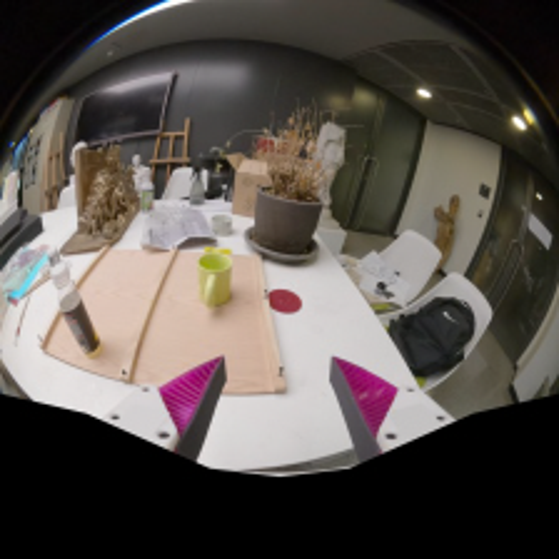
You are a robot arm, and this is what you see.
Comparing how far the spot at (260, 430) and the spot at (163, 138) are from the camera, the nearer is the spot at (260, 430).
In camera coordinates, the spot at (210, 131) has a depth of 2.034 meters.
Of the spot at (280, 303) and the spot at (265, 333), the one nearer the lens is the spot at (265, 333).
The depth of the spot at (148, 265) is 0.557 meters.
